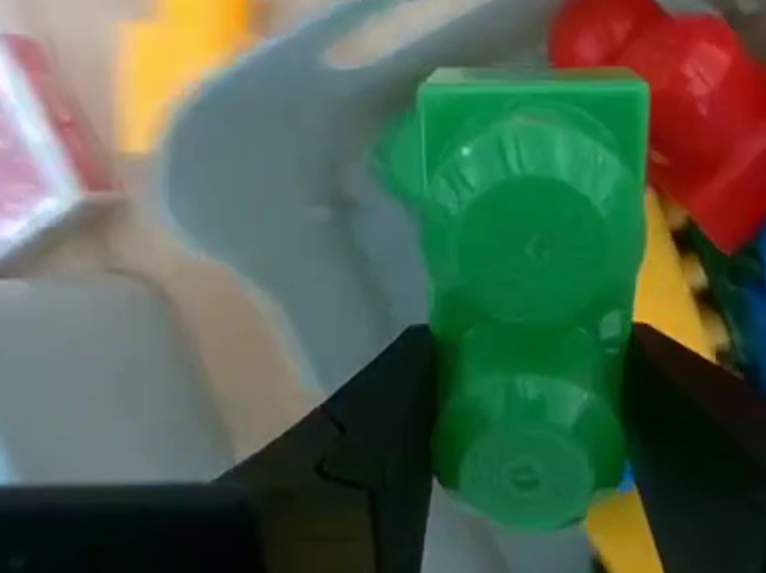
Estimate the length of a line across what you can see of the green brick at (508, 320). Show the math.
Real span ≈ 6.2 cm
Opposite edges: (506, 525), (512, 71)
Apparent span = √((512 − 506)² + (525 − 71)²) = 454 px
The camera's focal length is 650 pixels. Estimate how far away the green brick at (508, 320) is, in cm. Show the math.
Distance = focal length × real span ÷ apparent span = 650 × 6.2 ÷ 454 = 8.9 cm
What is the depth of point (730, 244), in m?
0.131
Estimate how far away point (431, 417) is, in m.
0.087
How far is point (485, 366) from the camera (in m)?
0.086
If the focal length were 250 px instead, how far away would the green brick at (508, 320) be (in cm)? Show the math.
Distance = focal length × real span ÷ apparent span = 250 × 6.2 ÷ 454 = 3.4 cm
